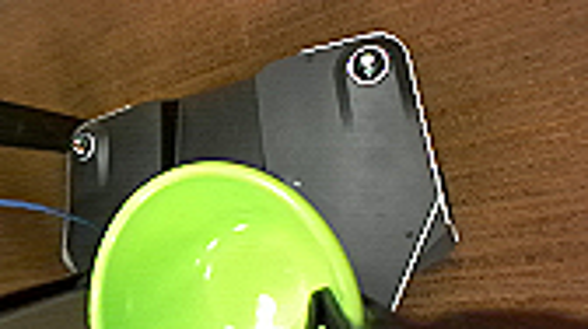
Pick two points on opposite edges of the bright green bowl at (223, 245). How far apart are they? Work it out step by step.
Real size ≈ 10.8 cm
Endpoints: (99, 245), (341, 245)
Size in pixels = 341 − 99 = 242 px
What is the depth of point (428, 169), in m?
0.395
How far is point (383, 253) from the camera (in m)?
0.390
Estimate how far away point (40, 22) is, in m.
0.959
